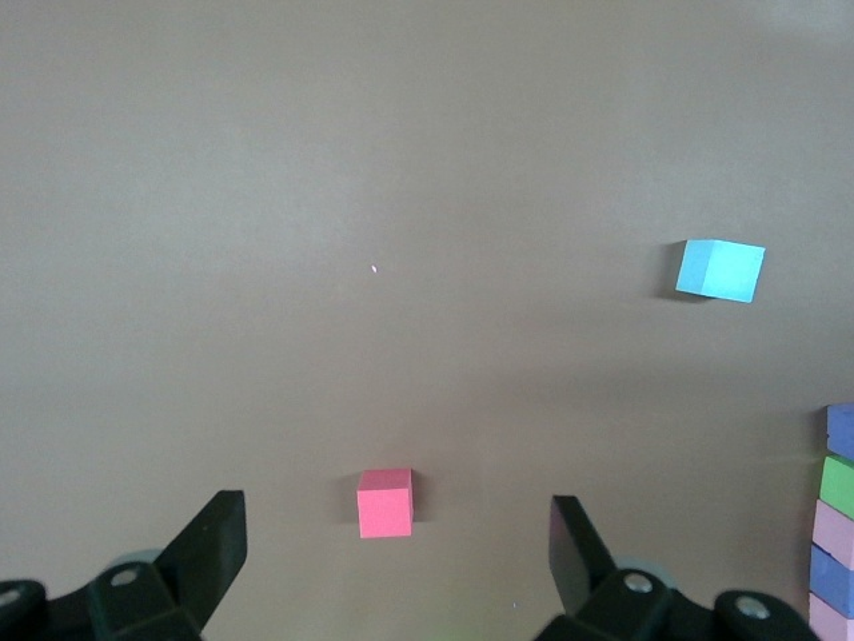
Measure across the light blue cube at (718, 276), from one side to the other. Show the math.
Physical size: about 6.0 cm
Edges: (715, 296), (725, 241)
Size in the image = sqrt((725 - 715)^2 + (296 - 241)^2) = 56 px
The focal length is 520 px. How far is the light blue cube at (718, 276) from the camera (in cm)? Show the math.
Distance = focal length * physical size / size in the image = 520 * 6.0 / 56 = 55.7 cm
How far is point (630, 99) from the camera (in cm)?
59.2
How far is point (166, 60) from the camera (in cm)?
58.1
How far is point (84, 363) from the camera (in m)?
0.633
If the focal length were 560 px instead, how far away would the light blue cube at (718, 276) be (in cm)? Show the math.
Distance = focal length * physical size / size in the image = 560 * 6.0 / 56 = 60.0 cm
